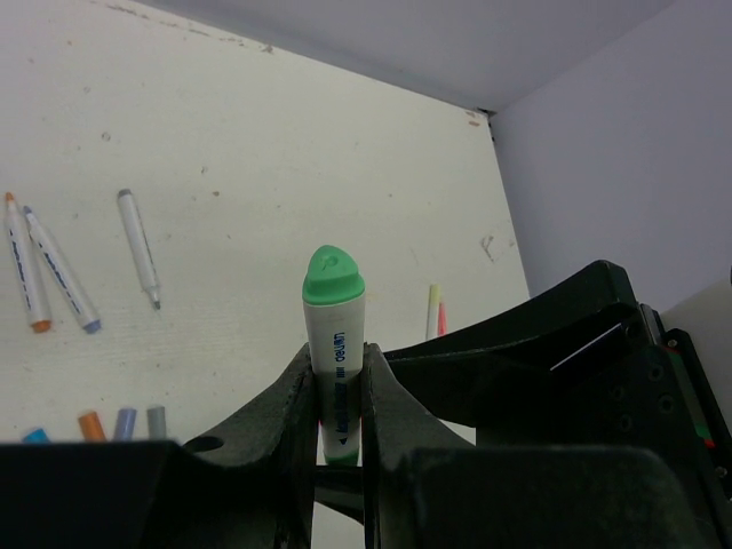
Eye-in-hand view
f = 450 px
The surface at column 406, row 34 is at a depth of 617 mm.
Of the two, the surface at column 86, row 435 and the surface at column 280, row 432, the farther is the surface at column 86, row 435.
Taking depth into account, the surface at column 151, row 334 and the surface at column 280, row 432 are 358 mm apart.
